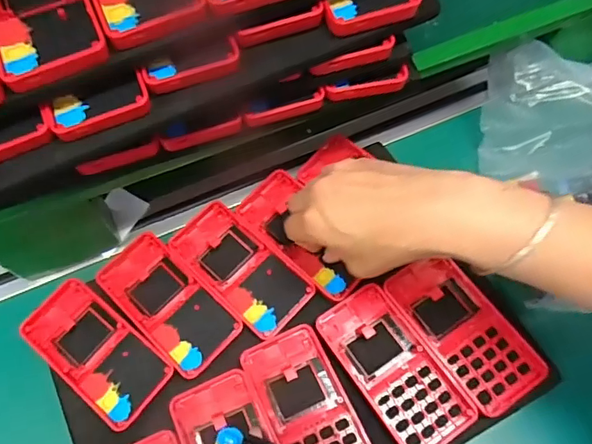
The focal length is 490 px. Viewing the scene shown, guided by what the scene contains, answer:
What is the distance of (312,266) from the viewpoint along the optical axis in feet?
1.362

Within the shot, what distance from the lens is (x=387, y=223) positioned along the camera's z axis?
0.319m

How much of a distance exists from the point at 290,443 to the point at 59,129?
26.7 centimetres

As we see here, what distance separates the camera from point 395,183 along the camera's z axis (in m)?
0.325

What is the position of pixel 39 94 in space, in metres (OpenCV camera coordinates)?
(-0.159, -0.079, 0.292)

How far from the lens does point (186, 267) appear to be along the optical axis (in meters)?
0.408

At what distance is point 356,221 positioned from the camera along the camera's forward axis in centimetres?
32.8

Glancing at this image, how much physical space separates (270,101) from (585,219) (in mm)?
212

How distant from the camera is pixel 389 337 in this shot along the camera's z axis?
0.399 m

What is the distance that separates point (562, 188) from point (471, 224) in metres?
0.213

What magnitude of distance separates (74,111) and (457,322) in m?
0.324

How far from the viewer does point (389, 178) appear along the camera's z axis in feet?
1.076

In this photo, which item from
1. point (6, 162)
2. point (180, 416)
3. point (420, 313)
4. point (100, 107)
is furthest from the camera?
point (420, 313)

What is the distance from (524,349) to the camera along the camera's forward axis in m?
0.387

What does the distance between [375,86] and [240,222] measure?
0.160m

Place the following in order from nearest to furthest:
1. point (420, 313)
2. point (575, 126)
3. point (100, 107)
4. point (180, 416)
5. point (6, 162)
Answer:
point (6, 162)
point (100, 107)
point (180, 416)
point (420, 313)
point (575, 126)

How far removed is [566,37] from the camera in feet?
1.730

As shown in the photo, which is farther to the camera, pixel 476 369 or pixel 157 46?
pixel 476 369

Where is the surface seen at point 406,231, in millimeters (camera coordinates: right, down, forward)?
(69, 6, 315)

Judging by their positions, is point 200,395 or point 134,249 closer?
point 200,395

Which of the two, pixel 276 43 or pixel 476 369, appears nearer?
pixel 276 43

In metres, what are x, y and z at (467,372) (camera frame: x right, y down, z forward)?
(0.130, 0.115, 0.384)

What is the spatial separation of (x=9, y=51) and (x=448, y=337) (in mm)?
365
